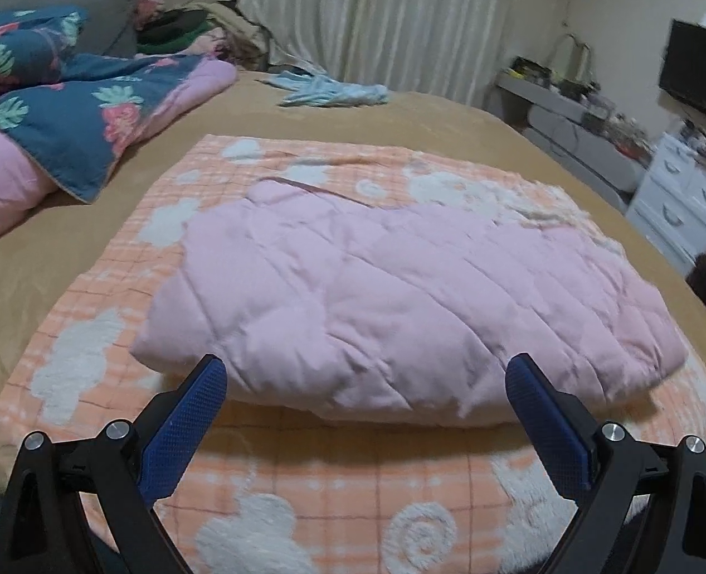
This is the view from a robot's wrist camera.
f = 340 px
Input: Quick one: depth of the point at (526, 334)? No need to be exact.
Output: 26 cm
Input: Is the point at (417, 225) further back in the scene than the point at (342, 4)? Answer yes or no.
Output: No
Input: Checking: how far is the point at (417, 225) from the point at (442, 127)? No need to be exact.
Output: 96 cm
